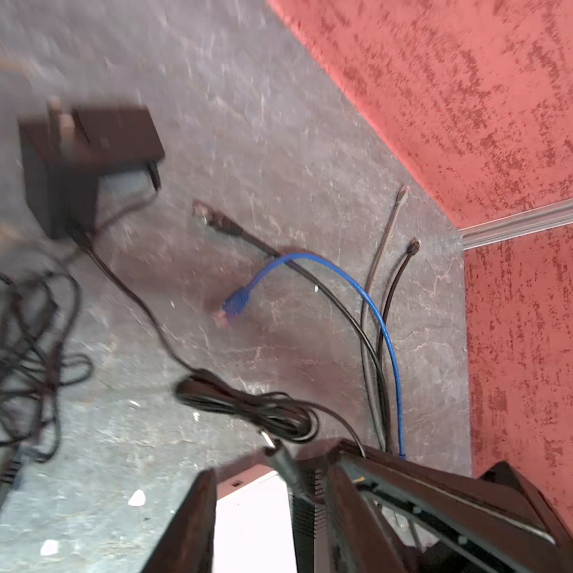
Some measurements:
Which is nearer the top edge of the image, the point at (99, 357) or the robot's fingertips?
The point at (99, 357)
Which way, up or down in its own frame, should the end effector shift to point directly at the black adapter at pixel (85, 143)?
Up
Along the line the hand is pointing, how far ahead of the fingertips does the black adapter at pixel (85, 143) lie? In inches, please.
6.2 in
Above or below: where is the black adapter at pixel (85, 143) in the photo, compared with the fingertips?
Above
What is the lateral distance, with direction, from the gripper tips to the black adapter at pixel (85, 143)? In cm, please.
Left by 11.0 cm
